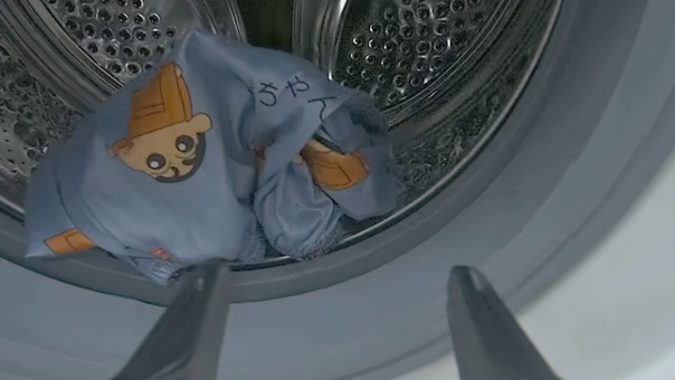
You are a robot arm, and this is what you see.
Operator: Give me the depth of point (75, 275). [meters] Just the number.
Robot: 0.257
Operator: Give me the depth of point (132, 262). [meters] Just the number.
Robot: 0.262
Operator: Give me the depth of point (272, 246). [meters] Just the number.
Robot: 0.267
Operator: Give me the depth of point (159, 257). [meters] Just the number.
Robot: 0.256
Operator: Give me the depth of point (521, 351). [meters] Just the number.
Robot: 0.079
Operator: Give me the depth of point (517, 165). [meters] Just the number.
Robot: 0.183
